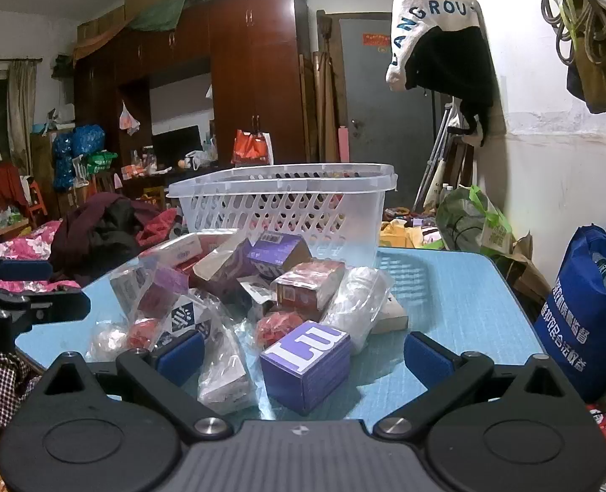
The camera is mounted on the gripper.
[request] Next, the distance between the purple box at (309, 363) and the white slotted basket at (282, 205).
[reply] Roughly 194 mm
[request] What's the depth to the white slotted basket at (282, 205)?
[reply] Roughly 339 mm
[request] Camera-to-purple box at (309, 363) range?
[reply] Roughly 187 mm
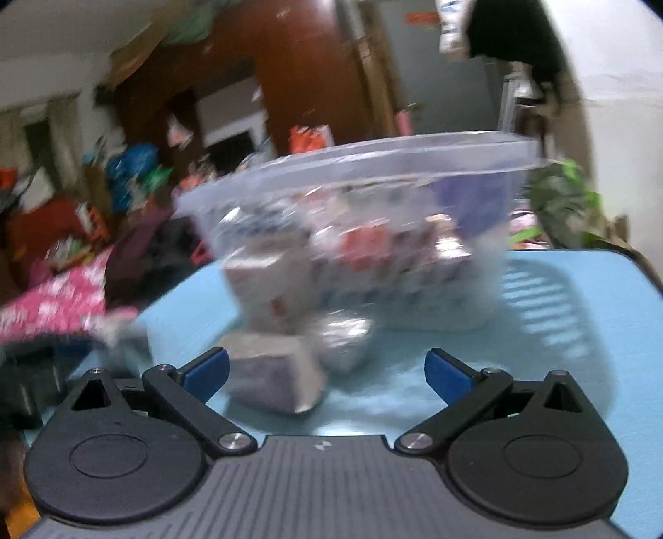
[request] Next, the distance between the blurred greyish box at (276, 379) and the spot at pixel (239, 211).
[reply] Roughly 124 mm
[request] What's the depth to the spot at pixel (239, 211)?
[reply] Roughly 216 mm
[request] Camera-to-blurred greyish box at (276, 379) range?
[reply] Roughly 158 mm
